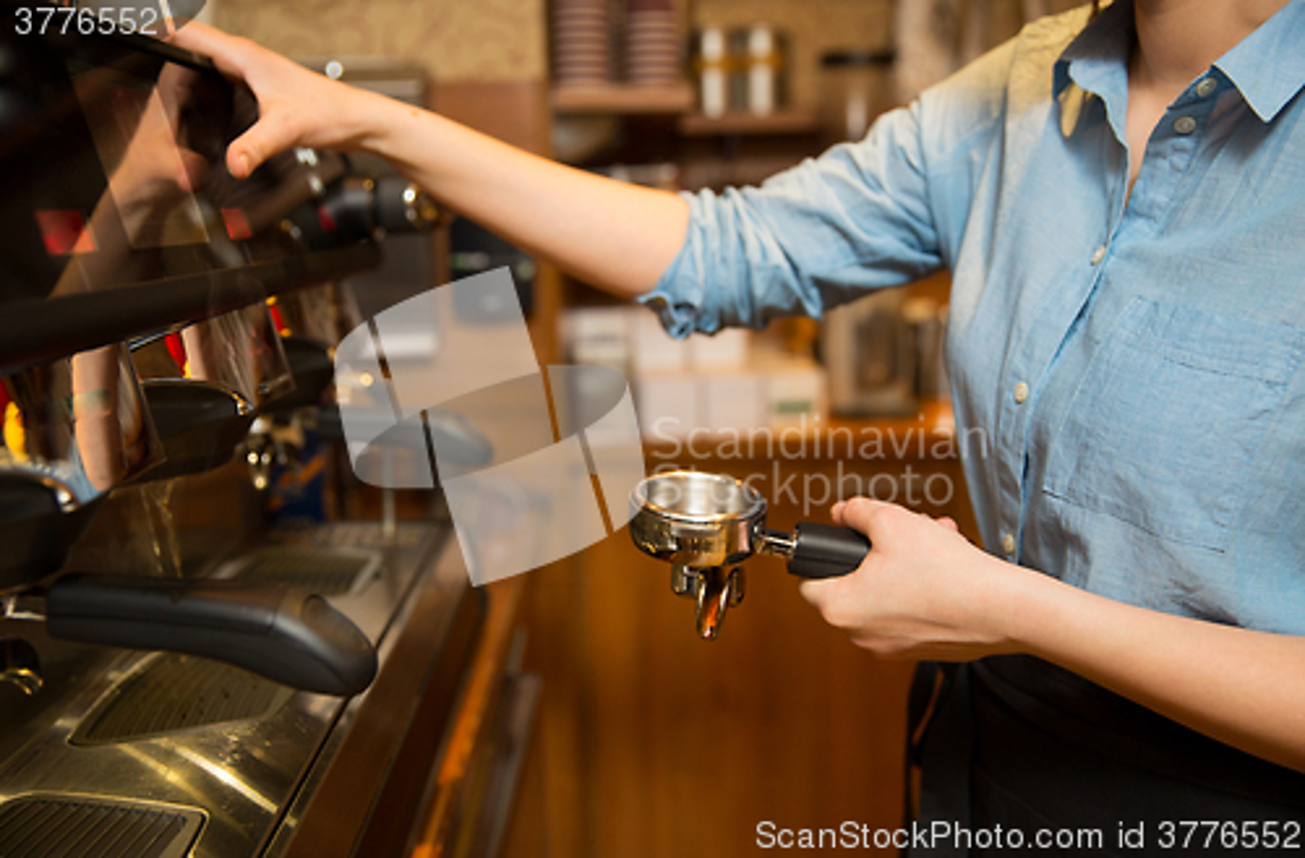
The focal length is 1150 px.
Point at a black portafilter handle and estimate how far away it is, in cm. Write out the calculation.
Position in the image: (217, 627)
Edges: (48, 595), (374, 655)
Span in the image = √((374 − 48)² + (655 − 595)²) = 331 px
Real span ≈ 12.5 cm
Depth = focal length × real span / span in the image = 1150 × 12.5 / 331 = 43.4 cm
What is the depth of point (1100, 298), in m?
0.521
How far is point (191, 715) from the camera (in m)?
0.540
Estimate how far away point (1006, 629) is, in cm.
49.0
